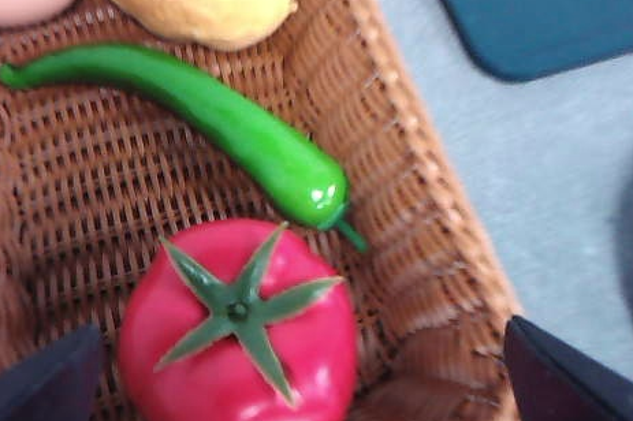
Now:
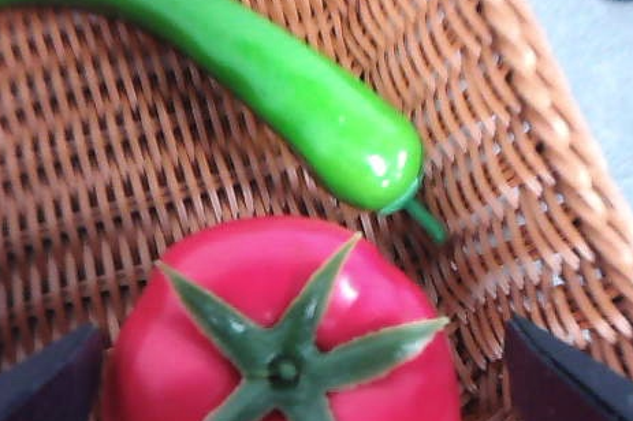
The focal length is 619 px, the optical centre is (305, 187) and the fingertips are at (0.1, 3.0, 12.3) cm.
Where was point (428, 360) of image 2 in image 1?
[333, 308]
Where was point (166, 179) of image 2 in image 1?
[164, 207]
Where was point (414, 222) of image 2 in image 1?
[344, 237]
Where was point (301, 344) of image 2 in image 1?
[249, 294]
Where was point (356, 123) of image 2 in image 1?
[298, 164]
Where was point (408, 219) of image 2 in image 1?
[340, 236]
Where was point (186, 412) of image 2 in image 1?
[174, 331]
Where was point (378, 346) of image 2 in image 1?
[297, 294]
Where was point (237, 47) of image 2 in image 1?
[217, 111]
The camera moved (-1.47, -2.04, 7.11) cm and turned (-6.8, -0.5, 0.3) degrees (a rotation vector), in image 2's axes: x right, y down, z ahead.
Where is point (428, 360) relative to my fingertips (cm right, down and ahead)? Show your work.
Same point in image 1: (333, 308)
Lens distortion: small
Corrected for the turn = (333, 308) rotated by (6.8, 0.5, -0.3) degrees = (338, 233)
Disparity in y = 233 − 360 = -127 px
Pixels from centre = 233 − 187 = 46 px
Depth = (focal length × move down − pixels from centre × move ahead) / disparity = (619 × (-2.04) − 46 × 7.11) / (-127) = (-1262.76 − 327.06) / (-127) = -1589.82 / (-127) = 12.5 cm
Right of the camera = (x − centre x) × depth / focal length = (428 − 305) × 12.5 / 619 = 2.5 cm
Down from the camera = (y − centre y) × depth / focal length = (360 − 187) × 12.5 / 619 = 3.5 cm
From the fingertips = (right, down, depth) − fingertips = (2.5, 3.5, 12.5) − (0.1, 3.0, 12.3) = (2.4, 0.5, 0.2) cm
Would the fingertips close on that exact spot? maybe
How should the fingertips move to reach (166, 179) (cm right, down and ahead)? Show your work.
Same point in image 1: (164, 207)
Lens distortion: small
Corrected for the turn = (164, 207) rotated by (6.8, 0.5, -0.3) degrees = (169, 134)
Disparity in y = 134 − 179 = -45 px
Pixels from centre = 134 − 187 = -53 px
Depth = (focal length × move down − pixels from centre × move ahead) / disparity = (619 × (-2.04) − (-53) × 7.11) / (-45) = (-1262.76 − (-376.83)) / (-45) = -885.93 / (-45) = 19.7 cm
Right of the camera = (x − centre x) × depth / focal length = (166 − 305) × 19.7 / 619 = -4.4 cm
Down from the camera = (y − centre y) × depth / focal length = (179 − 187) × 19.7 / 619 = -0.3 cm
From the fingertips = (right, down, depth) − fingertips = (-4.4, -0.3, 19.7) − (0.1, 3.0, 12.3) = (-4.5, -3.3, 7.4) cm
Would the fingertips close on that exact spot? no
